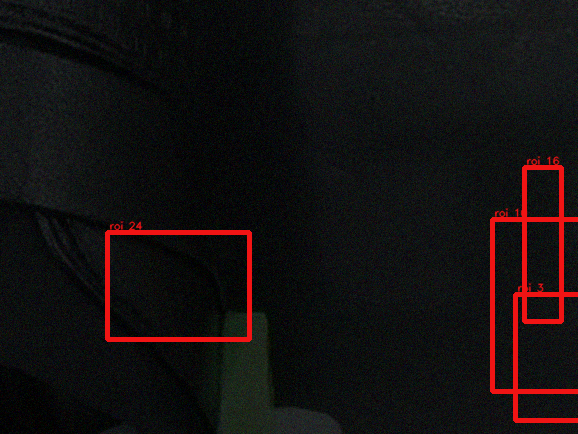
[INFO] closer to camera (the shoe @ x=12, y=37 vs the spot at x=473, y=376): the shoe @ x=12, y=37
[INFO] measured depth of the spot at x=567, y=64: 7 inches
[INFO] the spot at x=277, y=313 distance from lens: 9 inches
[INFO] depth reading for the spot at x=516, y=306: 8 inches
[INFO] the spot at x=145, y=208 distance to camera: 4 inches
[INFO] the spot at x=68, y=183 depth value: 4 inches
